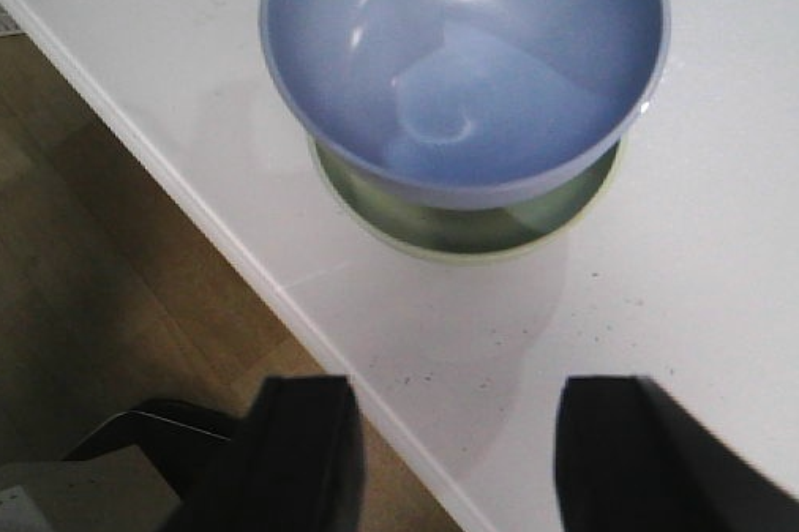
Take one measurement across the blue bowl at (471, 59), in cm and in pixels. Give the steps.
Physical size ≈ 13.6 cm
Opposite edges: (262, 41), (667, 35)
Size in the image = √((667 − 262)² + (41 − 35)²) = 405 px
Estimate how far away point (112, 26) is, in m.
0.408
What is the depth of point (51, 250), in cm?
124.4
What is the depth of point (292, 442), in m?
0.094
